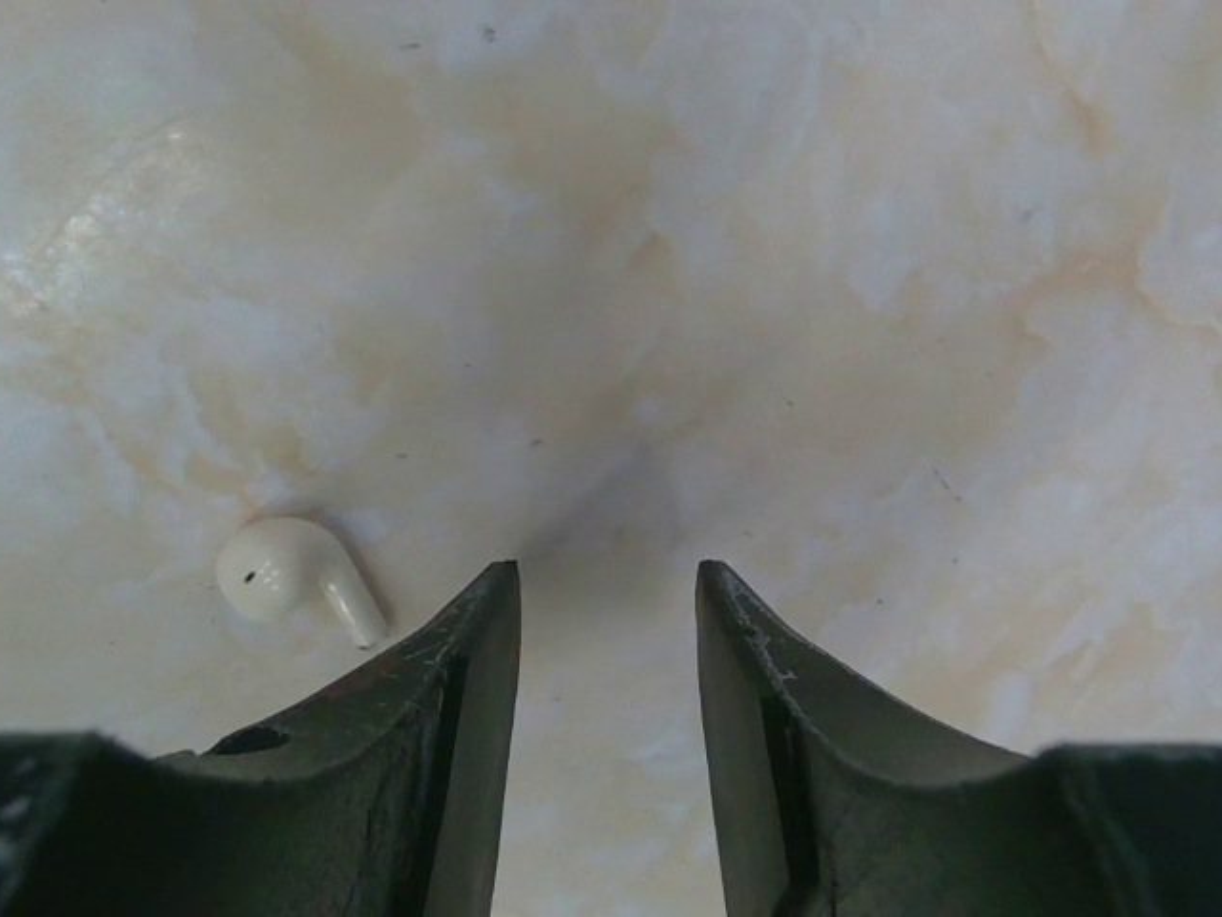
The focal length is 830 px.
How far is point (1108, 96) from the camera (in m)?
0.163
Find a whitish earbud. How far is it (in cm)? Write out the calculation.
Pixel: (283, 564)
Endpoints: (221, 555), (369, 592)
Span in pixels = √((369 - 221)² + (592 - 555)²) = 153 px
Actual span ≈ 2.5 cm
Distance = focal length · actual span / span in pixels = 830 · 2.5 / 153 = 13.6 cm
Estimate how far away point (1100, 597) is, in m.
0.211
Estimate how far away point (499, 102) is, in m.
0.128
